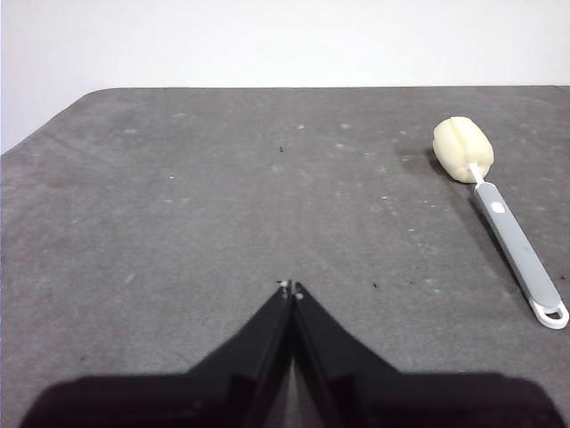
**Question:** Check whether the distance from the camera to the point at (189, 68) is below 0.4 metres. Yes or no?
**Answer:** no

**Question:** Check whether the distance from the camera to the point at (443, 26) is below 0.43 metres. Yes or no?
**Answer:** no

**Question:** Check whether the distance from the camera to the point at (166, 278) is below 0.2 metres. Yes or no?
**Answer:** no

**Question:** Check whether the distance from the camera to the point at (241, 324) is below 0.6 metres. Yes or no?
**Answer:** yes

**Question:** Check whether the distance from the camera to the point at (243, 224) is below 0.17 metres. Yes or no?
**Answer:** no

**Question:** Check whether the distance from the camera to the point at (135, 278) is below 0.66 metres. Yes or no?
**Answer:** yes

